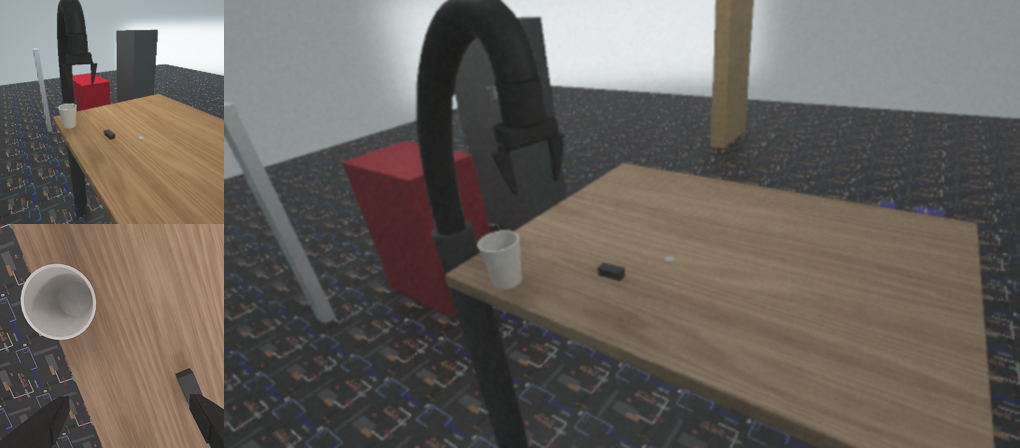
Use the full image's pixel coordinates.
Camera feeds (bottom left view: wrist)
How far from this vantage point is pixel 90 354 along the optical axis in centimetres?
34.7

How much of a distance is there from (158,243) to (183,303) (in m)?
0.09

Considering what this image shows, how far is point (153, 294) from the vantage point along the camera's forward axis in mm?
326

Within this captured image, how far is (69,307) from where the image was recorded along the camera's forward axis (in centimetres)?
33.1

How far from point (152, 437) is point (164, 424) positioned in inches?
1.13

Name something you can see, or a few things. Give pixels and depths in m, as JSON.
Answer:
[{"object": "cup", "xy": [58, 301], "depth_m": 0.330}, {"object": "block", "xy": [188, 383], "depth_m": 0.329}]

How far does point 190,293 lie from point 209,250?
5.9 cm

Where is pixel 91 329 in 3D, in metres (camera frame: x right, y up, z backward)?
(-0.028, 0.009, -0.340)

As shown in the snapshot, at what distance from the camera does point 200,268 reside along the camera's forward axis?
0.32 meters

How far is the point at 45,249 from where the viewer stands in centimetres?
32.1

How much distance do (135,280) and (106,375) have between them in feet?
0.46

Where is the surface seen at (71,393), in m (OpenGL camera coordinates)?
(-0.198, -0.289, -1.207)

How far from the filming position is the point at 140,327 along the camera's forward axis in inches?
13.22

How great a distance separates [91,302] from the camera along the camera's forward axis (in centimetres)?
32.8

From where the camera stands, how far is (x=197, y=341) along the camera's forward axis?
1.101 ft
